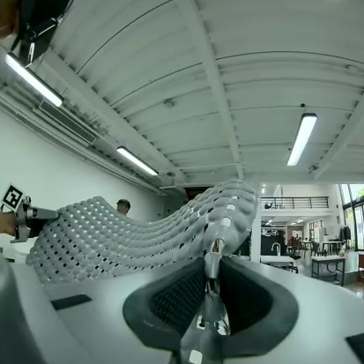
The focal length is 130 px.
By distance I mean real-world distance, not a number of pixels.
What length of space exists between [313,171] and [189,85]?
3291 millimetres

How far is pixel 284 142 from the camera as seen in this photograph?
188.7cm

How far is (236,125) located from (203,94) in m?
0.716

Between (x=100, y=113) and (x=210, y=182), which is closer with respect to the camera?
(x=100, y=113)

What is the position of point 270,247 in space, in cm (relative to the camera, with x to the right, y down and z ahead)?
(198.6, 152.0, 241.1)

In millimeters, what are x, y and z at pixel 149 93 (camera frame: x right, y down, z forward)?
(-495, -1222, 1726)

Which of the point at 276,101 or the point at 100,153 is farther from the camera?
the point at 100,153

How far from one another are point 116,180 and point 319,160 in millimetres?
5211

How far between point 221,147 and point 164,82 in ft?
5.026

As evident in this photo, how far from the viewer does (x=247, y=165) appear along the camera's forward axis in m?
2.876

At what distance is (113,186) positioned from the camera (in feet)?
12.333

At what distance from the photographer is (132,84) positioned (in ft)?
5.275

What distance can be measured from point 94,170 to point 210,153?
2.950 metres

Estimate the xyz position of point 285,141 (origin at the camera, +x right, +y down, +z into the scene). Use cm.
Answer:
(179.0, -76.7, 185.7)

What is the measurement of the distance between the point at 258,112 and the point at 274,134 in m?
0.557

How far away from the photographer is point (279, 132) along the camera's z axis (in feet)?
5.672

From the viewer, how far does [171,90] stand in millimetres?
1622

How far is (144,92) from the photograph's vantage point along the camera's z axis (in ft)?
5.606

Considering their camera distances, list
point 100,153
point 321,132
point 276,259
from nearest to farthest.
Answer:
point 321,132 → point 276,259 → point 100,153

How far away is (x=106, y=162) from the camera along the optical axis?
10.329 ft

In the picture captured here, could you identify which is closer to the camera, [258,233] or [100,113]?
[100,113]

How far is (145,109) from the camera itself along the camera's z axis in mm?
2014

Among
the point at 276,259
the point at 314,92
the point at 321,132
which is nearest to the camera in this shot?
the point at 314,92
